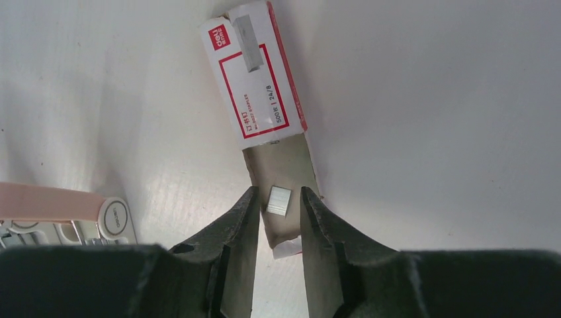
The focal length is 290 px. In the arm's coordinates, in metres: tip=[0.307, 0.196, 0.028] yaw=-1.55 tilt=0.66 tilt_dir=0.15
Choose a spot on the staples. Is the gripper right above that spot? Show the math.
Staples: at (278, 201)
Where the gripper would land: (282, 180)
Error right in the picture ≈ -0.002 m
Error up in the picture ≈ -0.013 m
Picture right, in the arm's axes = (cos(yaw), sin(yaw)) = (cos(-1.55), sin(-1.55)) = (0.021, -1.000)
Picture up, in the arm's axes = (-sin(yaw), cos(yaw)) = (1.000, 0.021)
Move = error right × picture right + error up × picture up = -0.002 × (0.021, -1.000) + (-0.013) × (1.000, 0.021) = (-0.013, 0.002) m
Target = tip + move = (0.307, 0.196) + (-0.013, 0.002) = (0.294, 0.198) m
Distance to move = √((-0.013)² + 0.002²) = 0.013 m
Lined up (within 0.02 m)? 0.013 < 0.02, so yes
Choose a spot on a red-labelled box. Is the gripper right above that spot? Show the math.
Red-labelled box: at (261, 83)
Where the gripper would land: (282, 180)
Error right in the picture ≈ -0.009 m
Error up in the picture ≈ 0.055 m
Picture right, in the arm's axes = (cos(yaw), sin(yaw)) = (cos(-1.55), sin(-1.55)) = (0.021, -1.000)
Picture up, in the arm's axes = (-sin(yaw), cos(yaw)) = (1.000, 0.021)
Move = error right × picture right + error up × picture up = -0.009 × (0.021, -1.000) + 0.055 × (1.000, 0.021) = (0.055, 0.010) m
Target = tip + move = (0.307, 0.196) + (0.055, 0.010) = (0.362, 0.206) m
Distance to move = √(0.055² + 0.010²) = 0.056 m
Lined up (within 0.02 m)? 0.056 ≥ 0.02, so no
